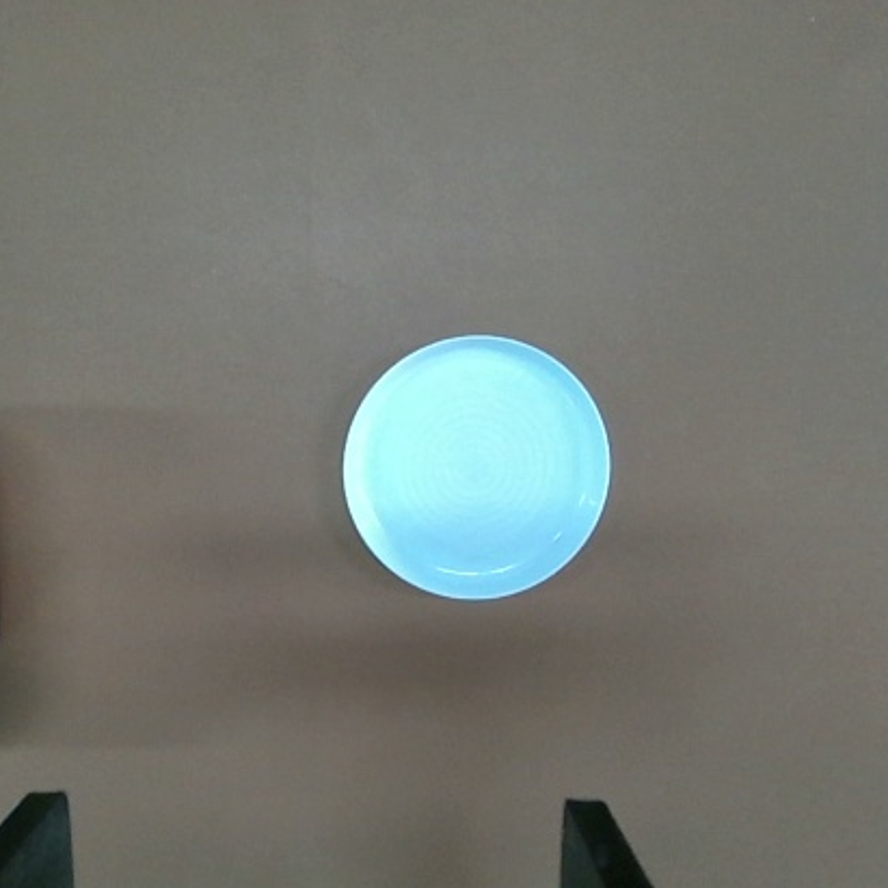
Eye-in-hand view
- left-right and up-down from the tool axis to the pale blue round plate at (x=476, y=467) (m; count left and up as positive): -0.084, 0.043
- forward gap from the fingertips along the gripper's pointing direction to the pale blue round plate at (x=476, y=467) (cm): 43.5
